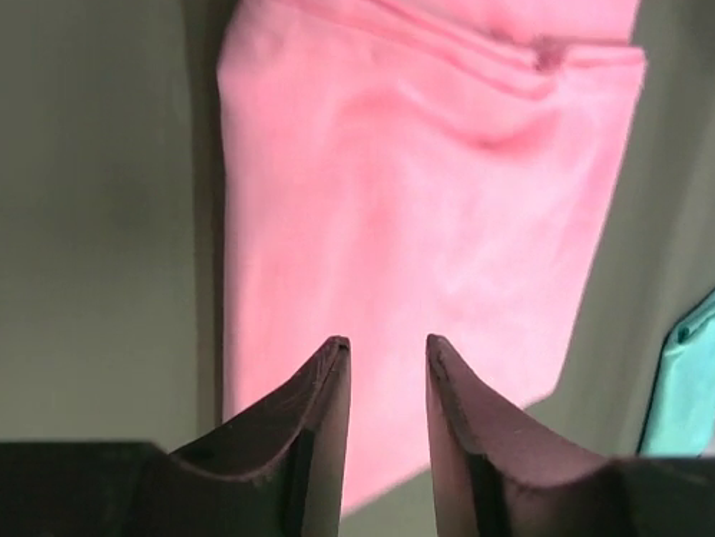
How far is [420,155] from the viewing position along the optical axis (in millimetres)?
201

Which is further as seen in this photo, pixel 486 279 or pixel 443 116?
pixel 486 279

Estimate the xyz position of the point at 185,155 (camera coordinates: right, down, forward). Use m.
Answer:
(-0.049, -0.032, 0.163)

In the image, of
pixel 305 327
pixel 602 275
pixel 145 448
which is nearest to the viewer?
pixel 145 448

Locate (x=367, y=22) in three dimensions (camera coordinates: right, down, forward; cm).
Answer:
(0.3, -7.4, 16.8)

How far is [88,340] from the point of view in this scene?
163mm

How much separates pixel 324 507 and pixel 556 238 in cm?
22.4

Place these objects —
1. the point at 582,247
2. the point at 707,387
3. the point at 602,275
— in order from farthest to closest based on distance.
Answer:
the point at 707,387 > the point at 602,275 > the point at 582,247

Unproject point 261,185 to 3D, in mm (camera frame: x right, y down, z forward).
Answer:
(-28, -25, 169)

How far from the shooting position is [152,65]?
0.492ft

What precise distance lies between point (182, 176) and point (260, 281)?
40mm

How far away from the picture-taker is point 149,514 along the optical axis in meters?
0.037

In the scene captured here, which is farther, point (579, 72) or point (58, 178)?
point (579, 72)

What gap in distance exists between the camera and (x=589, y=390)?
16.88 inches

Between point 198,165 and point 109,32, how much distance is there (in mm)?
41

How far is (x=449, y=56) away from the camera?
0.627ft

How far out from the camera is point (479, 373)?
290mm

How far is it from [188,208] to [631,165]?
0.289 meters

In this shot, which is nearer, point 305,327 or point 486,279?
point 305,327

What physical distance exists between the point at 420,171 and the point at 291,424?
134 mm

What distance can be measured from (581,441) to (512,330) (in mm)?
226

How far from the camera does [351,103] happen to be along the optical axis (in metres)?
0.176

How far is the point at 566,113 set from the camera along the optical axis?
0.828ft
